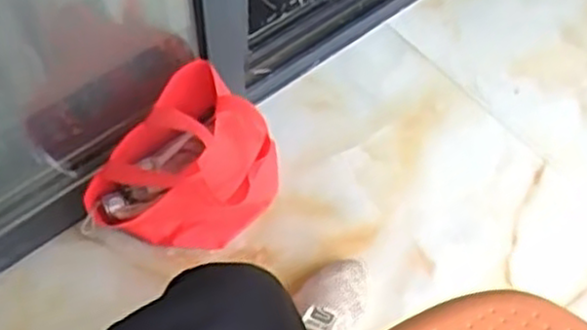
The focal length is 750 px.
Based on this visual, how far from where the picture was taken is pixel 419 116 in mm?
1085

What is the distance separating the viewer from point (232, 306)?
0.433 m

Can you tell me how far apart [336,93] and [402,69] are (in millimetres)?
113

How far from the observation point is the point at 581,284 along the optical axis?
95.9 cm

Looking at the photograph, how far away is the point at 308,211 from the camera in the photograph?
99.4 centimetres

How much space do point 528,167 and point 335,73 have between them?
305 mm

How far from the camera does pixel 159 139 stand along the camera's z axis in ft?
2.868

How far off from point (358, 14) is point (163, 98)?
0.409 meters

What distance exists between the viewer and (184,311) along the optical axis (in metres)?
0.429

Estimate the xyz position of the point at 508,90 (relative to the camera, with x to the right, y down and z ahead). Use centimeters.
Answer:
(32.0, -11.2, 111.4)

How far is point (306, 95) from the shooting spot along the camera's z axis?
42.06 inches

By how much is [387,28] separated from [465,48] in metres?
0.123

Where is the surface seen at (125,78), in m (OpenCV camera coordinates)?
(-0.233, -0.120, 1.048)

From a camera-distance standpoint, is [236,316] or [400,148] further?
[400,148]

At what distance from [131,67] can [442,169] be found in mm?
452

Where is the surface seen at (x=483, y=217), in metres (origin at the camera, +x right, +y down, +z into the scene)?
(0.254, 0.071, 1.002)

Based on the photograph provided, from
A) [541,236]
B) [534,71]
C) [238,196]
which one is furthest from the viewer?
[534,71]

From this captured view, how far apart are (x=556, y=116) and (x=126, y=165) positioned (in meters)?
0.631

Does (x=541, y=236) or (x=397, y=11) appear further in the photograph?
(x=397, y=11)

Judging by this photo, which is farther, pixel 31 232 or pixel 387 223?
pixel 387 223

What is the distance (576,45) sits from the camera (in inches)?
45.37

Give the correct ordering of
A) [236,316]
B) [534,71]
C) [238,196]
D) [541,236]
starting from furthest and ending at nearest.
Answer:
[534,71], [541,236], [238,196], [236,316]

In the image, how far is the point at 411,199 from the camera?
1.019 m
